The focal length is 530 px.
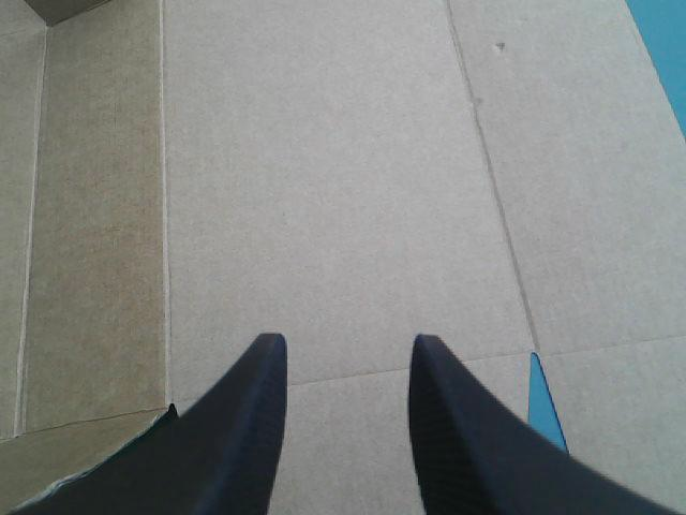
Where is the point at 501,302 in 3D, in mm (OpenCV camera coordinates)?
(83, 36, 277)

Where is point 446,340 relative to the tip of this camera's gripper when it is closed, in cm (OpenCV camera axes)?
(5.3, 2.4, 15.1)

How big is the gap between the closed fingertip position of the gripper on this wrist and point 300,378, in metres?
0.160

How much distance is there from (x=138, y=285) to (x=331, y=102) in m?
0.159

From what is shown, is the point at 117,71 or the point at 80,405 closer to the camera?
the point at 80,405

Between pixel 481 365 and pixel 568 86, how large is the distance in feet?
0.566

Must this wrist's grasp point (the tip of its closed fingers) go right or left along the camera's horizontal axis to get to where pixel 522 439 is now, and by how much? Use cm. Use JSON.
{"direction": "right", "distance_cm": 2.5}

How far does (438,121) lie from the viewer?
0.318 metres

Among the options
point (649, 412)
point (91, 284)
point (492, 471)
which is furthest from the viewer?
point (91, 284)

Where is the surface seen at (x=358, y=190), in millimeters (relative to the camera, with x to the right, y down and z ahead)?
(10, -25, 309)

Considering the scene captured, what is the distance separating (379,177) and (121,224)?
157 mm

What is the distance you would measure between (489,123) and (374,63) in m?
0.083

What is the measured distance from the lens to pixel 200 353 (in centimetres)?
28.5

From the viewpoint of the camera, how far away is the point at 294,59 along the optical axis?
34.6cm

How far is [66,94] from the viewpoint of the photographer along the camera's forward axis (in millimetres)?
360

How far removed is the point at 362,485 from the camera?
25.4 cm

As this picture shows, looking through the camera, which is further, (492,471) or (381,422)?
(381,422)

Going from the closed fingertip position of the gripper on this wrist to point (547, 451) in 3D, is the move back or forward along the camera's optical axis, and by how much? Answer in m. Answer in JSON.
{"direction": "back", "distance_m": 0.047}

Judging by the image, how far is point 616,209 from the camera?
286mm

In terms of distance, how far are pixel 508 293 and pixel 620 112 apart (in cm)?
12.7

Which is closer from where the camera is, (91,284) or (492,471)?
(492,471)

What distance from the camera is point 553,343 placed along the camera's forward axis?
0.267 m

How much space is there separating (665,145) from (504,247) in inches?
4.21

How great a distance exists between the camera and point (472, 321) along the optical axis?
0.276m

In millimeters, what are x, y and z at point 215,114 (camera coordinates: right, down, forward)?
(-80, -76, 339)

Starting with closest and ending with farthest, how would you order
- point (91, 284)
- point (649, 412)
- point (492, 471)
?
point (492, 471) < point (649, 412) < point (91, 284)

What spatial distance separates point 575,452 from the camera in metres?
0.249
